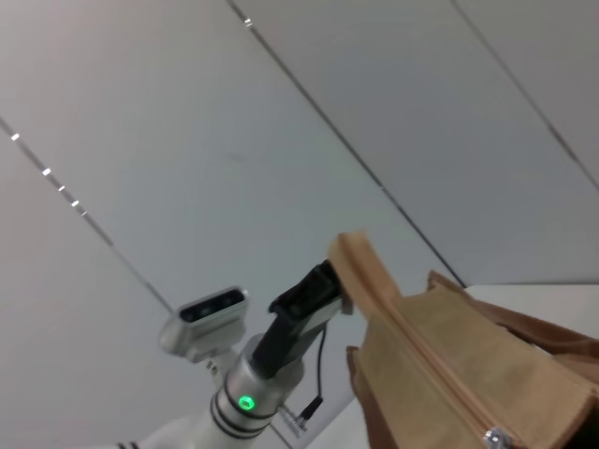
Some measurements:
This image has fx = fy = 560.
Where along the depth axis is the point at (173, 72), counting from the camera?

90.8 centimetres.

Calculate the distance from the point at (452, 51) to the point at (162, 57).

47.4 centimetres.

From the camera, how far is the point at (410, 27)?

68.0 centimetres.

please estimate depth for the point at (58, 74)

85.9 centimetres.

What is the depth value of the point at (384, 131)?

87.3 centimetres.

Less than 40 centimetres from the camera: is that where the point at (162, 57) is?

No.

